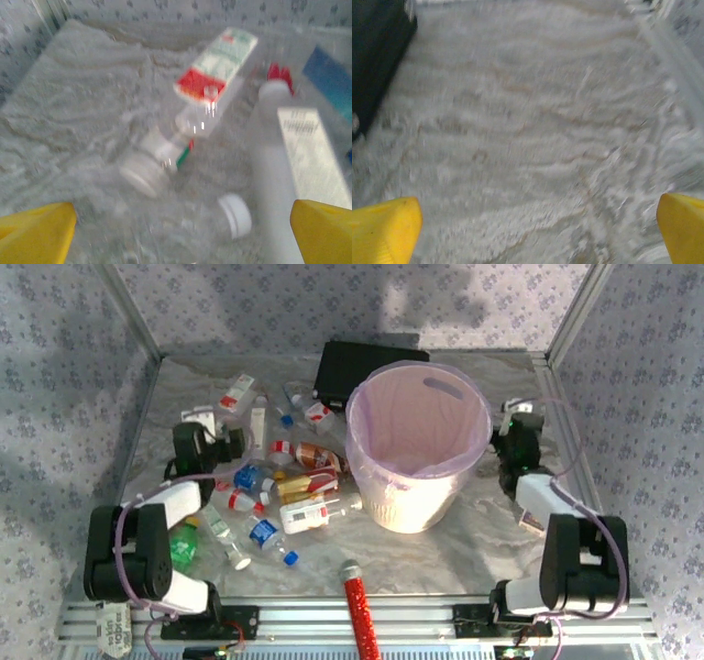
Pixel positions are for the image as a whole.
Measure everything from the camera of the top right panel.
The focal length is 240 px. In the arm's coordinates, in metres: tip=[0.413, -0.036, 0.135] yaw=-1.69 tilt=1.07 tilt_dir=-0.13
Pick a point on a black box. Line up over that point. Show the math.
Black box: at (370, 48)
Where the gripper would land: (540, 249)
Error right in the picture: about -0.168 m
Error up in the picture: about 0.174 m
Picture right, in the arm's axes = (cos(yaw), sin(yaw)) = (cos(-1.69), sin(-1.69)) = (-0.119, -0.993)
Picture up, in the arm's axes = (-sin(yaw), cos(yaw)) = (0.993, -0.119)
Move = error right * picture right + error up * picture up = -0.168 * (-0.119, -0.993) + 0.174 * (0.993, -0.119) = (0.193, 0.146) m
Goal = tip + move = (0.413, -0.036) + (0.193, 0.146) = (0.606, 0.110) m
Length of the move = sqrt(0.193^2 + 0.146^2) = 0.242 m
Lined up before moving (within 0.02 m)? 0.242 >= 0.02, so no
